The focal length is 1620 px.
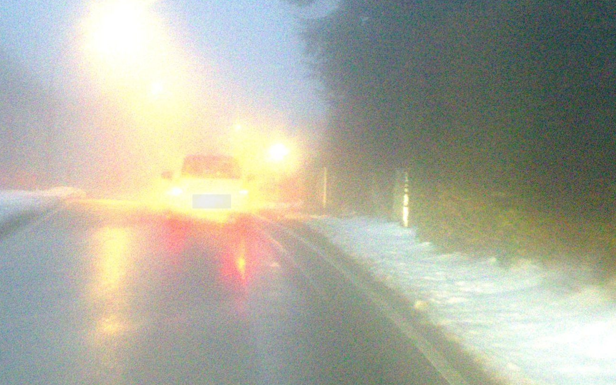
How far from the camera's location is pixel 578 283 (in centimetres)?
1438

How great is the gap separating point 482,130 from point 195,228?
43.4ft

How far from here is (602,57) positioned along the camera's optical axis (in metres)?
13.3

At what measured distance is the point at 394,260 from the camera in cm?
2045

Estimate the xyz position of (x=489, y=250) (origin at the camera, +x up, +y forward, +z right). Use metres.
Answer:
(-0.71, 19.80, 2.23)

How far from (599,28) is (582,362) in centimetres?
274

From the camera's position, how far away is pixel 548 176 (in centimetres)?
1433

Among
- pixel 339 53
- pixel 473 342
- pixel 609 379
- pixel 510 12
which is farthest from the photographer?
pixel 339 53

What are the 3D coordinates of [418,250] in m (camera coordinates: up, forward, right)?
(-0.81, 22.80, 1.56)

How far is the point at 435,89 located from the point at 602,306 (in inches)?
263

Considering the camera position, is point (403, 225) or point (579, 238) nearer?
point (579, 238)

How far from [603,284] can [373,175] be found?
19.9 m

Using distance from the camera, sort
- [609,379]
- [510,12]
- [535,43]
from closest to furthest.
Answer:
[609,379] < [535,43] < [510,12]

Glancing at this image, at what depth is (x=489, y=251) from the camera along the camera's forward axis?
66.1ft

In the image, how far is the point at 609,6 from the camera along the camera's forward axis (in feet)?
41.7

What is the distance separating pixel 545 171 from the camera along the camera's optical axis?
14294 mm

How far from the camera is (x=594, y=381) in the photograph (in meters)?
10.8

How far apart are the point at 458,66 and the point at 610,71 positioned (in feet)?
22.6

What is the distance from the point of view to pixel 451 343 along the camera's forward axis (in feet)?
41.8

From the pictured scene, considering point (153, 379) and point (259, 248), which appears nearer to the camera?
point (153, 379)

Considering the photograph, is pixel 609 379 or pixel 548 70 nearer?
pixel 609 379

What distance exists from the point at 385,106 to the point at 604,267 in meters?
16.6

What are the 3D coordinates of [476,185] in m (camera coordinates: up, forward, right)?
(0.08, 18.58, 1.94)
